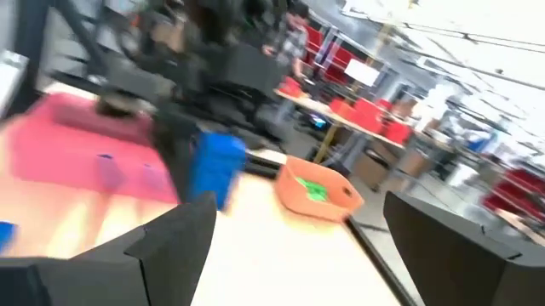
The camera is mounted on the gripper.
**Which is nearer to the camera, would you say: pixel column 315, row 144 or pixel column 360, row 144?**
Pixel column 360, row 144, I think.

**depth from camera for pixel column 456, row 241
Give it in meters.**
Close to 0.07 metres.

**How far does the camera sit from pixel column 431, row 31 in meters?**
It's 4.51 metres away.

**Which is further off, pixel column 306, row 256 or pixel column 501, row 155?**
Pixel column 501, row 155.

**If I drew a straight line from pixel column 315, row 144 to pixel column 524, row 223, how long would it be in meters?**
About 2.47 metres, straight-line.

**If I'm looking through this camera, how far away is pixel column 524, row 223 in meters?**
It's roughly 2.02 metres from the lens.

